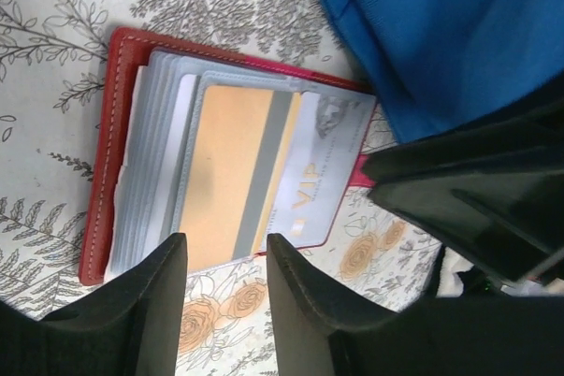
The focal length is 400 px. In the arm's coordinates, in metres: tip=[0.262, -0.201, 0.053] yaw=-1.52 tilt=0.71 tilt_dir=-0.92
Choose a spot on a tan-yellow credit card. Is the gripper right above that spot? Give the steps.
Tan-yellow credit card: pixel (247, 116)
Going straight down, the gripper lands at: (190, 204)
Error right in the picture ≈ 0.028 m
Error up in the picture ≈ 0.034 m
Picture right, in the arm's axes = (cos(yaw), sin(yaw)) = (cos(-1.52), sin(-1.52)) = (0.051, -0.999)
Picture up, in the arm's axes = (-sin(yaw), cos(yaw)) = (0.999, 0.051)
Move = error right × picture right + error up × picture up = 0.028 × (0.051, -0.999) + 0.034 × (0.999, 0.051) = (0.035, -0.026) m
Goal = tip + move = (0.262, -0.201) + (0.035, -0.026) = (0.297, -0.227) m
Length of the move = √(0.035² + (-0.026)²) = 0.044 m
Lined up (within 0.02 m)? 0.044 ≥ 0.02, so no
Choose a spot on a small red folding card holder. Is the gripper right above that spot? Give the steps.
Small red folding card holder: pixel (134, 43)
Going straight down, the gripper lands at: (190, 204)
Error right in the picture ≈ -0.013 m
Error up in the picture ≈ 0.065 m
Picture right, in the arm's axes = (cos(yaw), sin(yaw)) = (cos(-1.52), sin(-1.52)) = (0.051, -0.999)
Picture up, in the arm's axes = (-sin(yaw), cos(yaw)) = (0.999, 0.051)
Move = error right × picture right + error up × picture up = -0.013 × (0.051, -0.999) + 0.065 × (0.999, 0.051) = (0.064, 0.016) m
Goal = tip + move = (0.262, -0.201) + (0.064, 0.016) = (0.326, -0.185) m
Length of the move = √(0.064² + 0.016²) = 0.066 m
Lined up (within 0.02 m)? 0.066 ≥ 0.02, so no
